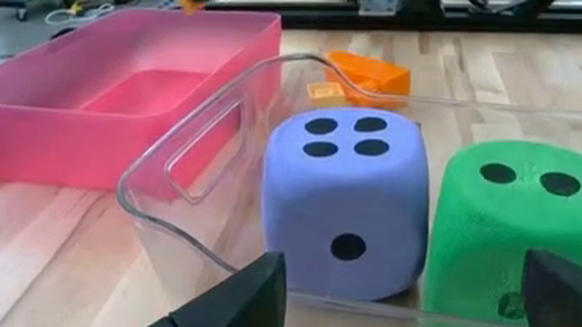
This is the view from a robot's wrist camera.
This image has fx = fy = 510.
In gripper-forward terms, how far away is the pink bin near 60,114 from the tips?
1) 0.230 metres
2) 0.135 metres
3) 0.390 metres
4) 0.080 metres
Answer:
1
Align with the pink bin near 60,114: left or right?
1) left
2) right
Answer:
1
how far in front of the tool tip is the purple die near 345,171, along the approach
1) 0.027 metres
2) 0.057 metres
3) 0.124 metres
Answer:
3
L/R offset to the purple die near 345,171 from the tips?
Answer:
0.018 metres to the left
